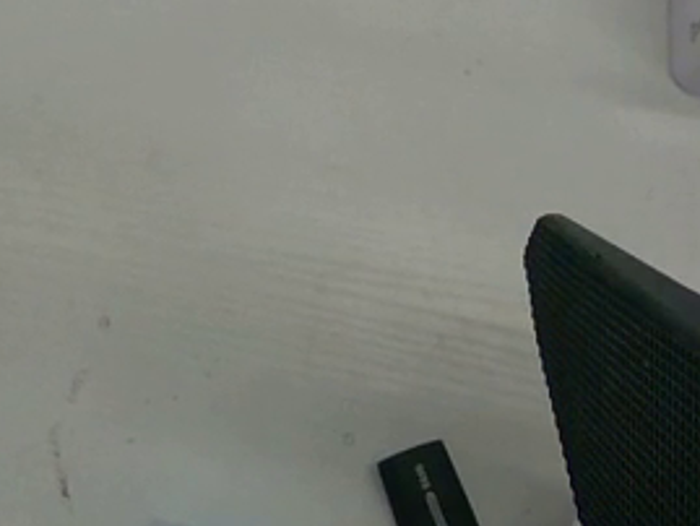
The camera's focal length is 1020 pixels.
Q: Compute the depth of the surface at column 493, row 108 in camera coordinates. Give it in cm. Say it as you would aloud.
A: Thirty-nine centimetres
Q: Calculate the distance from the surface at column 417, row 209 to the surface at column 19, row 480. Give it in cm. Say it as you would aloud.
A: Seventeen centimetres
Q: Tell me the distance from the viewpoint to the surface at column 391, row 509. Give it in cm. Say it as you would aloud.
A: Thirty-six centimetres
